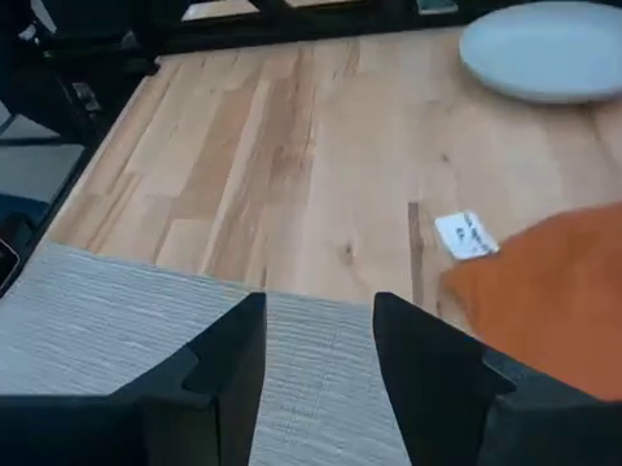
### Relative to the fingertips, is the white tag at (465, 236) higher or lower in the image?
Higher.

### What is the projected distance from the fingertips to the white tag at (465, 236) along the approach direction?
226 millimeters.

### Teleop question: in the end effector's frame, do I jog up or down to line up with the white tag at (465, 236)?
Down.

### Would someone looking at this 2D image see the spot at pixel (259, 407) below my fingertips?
Yes.

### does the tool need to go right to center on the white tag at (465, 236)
Yes.

